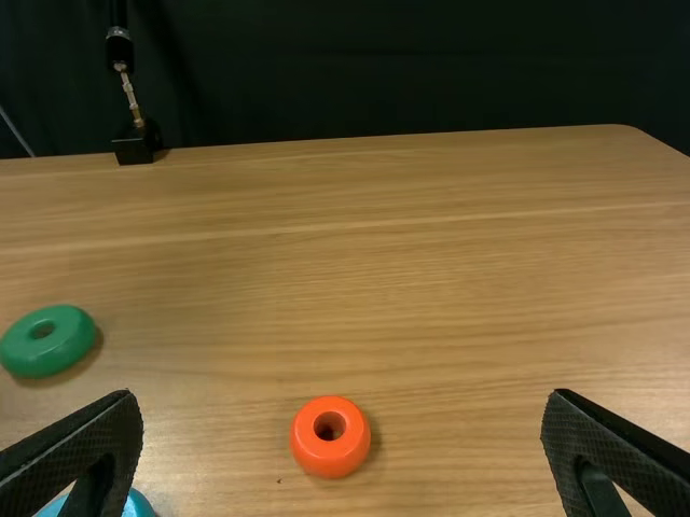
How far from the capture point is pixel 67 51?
23.60 inches

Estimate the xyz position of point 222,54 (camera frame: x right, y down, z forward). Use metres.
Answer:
(-0.173, -0.309, 0.622)

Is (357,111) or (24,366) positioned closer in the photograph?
(24,366)

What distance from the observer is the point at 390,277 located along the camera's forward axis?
1.150 feet

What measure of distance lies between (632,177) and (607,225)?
12.6 centimetres

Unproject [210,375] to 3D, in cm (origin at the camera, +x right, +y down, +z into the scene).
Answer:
(-8.4, 7.7, 27.7)

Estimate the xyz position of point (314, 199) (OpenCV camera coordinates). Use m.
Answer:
(-0.026, -0.066, 0.460)

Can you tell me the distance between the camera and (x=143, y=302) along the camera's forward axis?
13.29 inches

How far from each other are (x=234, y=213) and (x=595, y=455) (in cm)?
40.9

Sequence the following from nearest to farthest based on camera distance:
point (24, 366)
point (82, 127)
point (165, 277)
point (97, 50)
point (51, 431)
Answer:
point (51, 431)
point (24, 366)
point (165, 277)
point (97, 50)
point (82, 127)

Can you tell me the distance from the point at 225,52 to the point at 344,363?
0.538m

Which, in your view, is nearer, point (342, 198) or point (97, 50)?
point (342, 198)

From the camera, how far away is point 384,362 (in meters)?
0.281

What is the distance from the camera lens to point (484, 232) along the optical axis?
15.70 inches

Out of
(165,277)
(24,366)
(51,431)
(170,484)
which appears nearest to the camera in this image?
(51,431)

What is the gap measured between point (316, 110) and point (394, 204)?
29.9 cm

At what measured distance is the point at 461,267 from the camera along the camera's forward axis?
358 millimetres

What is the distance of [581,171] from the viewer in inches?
19.31

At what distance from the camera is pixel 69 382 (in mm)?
277

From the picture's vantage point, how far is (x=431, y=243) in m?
0.386

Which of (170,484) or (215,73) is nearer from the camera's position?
(170,484)

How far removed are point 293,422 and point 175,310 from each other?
153 millimetres

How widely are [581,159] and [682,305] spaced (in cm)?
26.1
